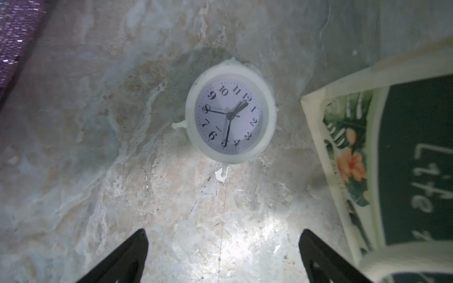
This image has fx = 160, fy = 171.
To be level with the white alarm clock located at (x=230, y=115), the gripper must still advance 8.5 cm.
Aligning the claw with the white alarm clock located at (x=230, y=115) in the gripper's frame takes 0.7 cm right and 4.3 cm up.
